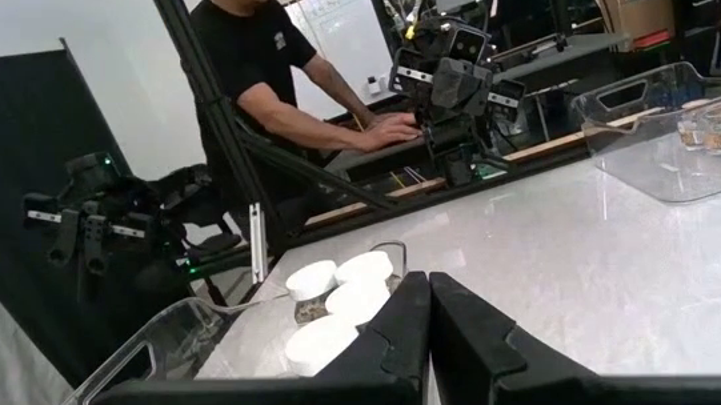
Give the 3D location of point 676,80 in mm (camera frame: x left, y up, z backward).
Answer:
(-467, 181, -611)

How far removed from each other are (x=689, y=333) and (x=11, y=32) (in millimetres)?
2855

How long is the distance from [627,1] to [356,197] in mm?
1903

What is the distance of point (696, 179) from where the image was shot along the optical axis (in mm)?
450

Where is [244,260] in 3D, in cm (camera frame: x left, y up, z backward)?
(21.1, -10.7, -80.1)

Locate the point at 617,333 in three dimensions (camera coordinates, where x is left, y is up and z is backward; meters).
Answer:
(-0.196, -0.100, -0.312)

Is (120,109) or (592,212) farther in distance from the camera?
(120,109)

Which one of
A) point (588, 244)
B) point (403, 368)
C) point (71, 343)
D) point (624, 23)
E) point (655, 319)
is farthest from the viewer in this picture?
point (624, 23)

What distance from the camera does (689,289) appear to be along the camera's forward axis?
0.326m

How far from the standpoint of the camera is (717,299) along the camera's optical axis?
30.6 cm

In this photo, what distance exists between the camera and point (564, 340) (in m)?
0.328

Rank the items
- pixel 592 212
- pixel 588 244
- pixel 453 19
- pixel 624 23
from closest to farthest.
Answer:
pixel 588 244 → pixel 592 212 → pixel 453 19 → pixel 624 23

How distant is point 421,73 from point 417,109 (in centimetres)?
12.9

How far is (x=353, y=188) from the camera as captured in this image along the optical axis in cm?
77.9

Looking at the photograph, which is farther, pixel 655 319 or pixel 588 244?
pixel 588 244

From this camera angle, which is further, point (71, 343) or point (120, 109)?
point (120, 109)

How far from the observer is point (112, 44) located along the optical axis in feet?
8.598

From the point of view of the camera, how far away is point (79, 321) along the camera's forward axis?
1.803 meters

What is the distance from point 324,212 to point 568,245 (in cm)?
52.5

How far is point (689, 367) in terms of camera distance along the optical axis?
0.862ft

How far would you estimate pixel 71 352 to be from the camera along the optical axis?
1.750 m

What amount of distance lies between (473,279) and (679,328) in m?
0.201

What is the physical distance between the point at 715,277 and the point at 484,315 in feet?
1.209
